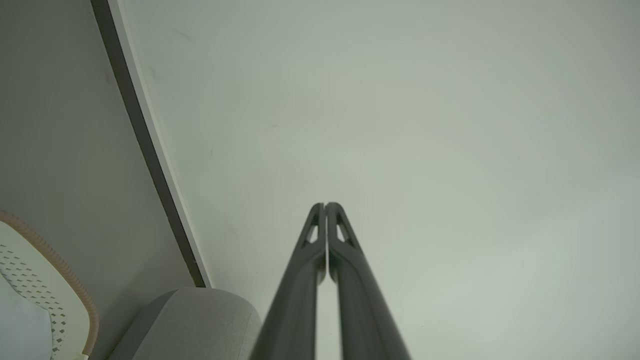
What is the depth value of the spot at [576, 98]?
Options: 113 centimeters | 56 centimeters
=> 56 centimeters
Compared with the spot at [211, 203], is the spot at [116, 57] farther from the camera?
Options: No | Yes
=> No
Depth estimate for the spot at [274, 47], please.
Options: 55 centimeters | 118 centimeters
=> 55 centimeters
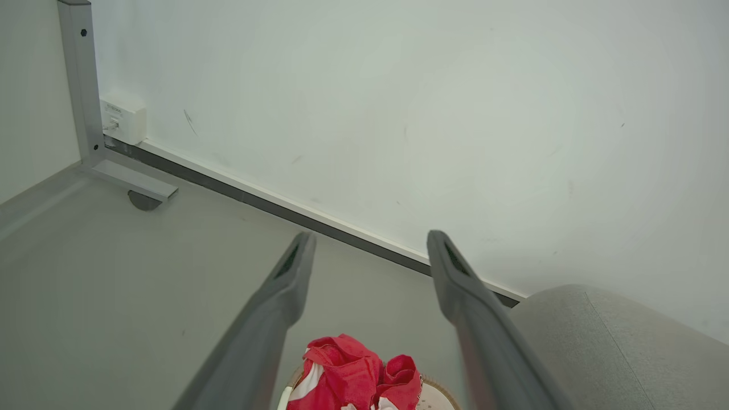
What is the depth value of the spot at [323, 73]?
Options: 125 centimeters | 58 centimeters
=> 58 centimeters
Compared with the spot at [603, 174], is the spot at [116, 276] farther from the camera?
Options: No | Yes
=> No
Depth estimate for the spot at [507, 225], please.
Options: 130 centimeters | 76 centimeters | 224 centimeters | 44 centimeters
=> 76 centimeters
